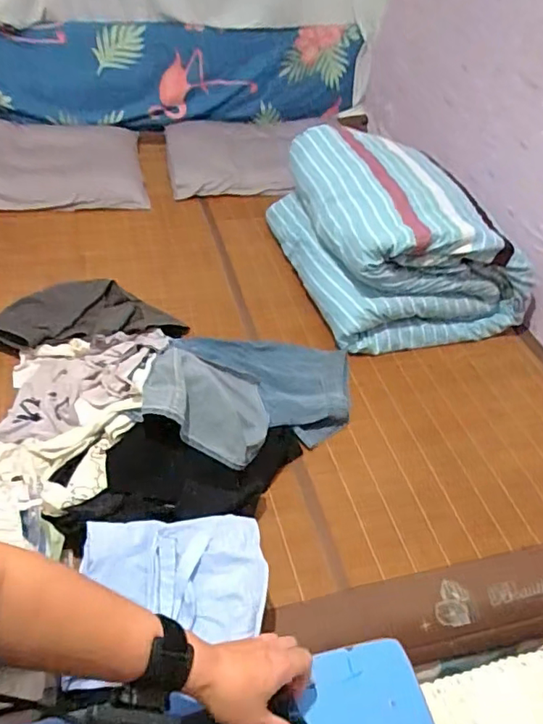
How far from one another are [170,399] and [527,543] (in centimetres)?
74.6

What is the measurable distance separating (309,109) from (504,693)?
7.312 feet

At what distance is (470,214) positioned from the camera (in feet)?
4.697

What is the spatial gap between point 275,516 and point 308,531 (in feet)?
0.231

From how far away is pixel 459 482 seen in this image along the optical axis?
3.685ft

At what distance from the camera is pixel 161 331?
1.290 meters

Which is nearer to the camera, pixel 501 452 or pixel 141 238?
pixel 501 452

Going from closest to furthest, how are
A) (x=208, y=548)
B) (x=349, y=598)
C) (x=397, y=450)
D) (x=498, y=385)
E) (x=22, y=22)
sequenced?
(x=208, y=548), (x=349, y=598), (x=397, y=450), (x=498, y=385), (x=22, y=22)

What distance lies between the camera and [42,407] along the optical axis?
114.4cm

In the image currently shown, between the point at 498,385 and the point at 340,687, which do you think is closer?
the point at 340,687

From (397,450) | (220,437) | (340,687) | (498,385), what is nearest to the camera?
(340,687)

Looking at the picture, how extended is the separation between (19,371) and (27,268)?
549 millimetres

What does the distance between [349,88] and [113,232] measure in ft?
4.070

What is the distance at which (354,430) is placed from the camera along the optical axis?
3.949ft

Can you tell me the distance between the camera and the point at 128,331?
1.306 m

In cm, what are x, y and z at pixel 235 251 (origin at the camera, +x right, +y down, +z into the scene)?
(-12.4, -37.3, 182.2)

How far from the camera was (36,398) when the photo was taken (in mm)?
1155

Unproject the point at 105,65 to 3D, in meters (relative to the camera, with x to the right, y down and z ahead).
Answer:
(-0.599, -1.066, 1.935)

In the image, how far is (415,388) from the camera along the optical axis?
1.324m

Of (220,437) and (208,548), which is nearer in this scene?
(208,548)

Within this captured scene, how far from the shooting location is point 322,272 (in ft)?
4.944

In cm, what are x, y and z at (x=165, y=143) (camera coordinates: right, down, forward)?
(-39.1, -80.3, 197.9)

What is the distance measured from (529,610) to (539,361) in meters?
0.708
